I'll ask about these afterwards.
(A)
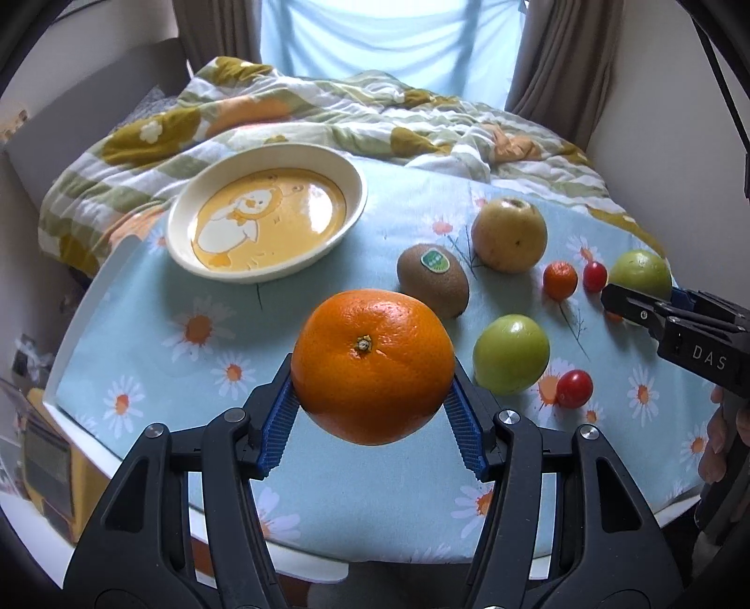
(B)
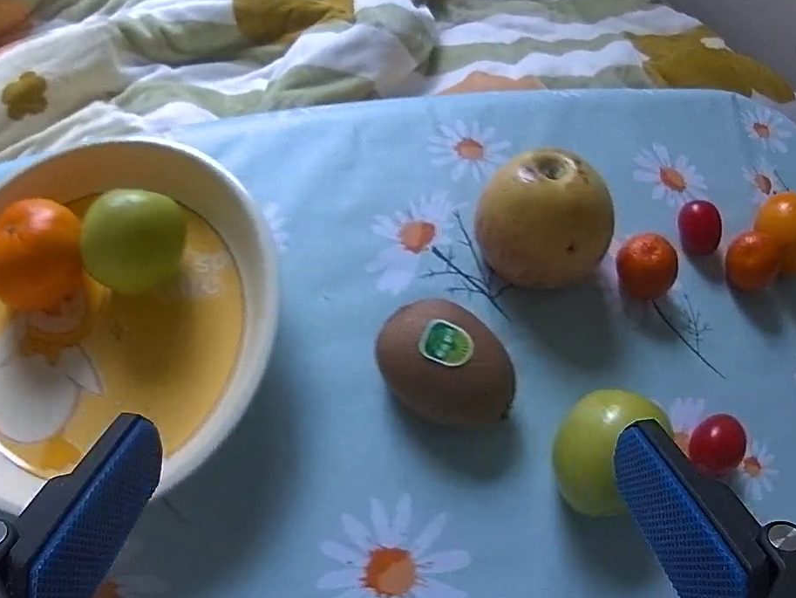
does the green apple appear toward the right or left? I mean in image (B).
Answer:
left
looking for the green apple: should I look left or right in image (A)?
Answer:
right
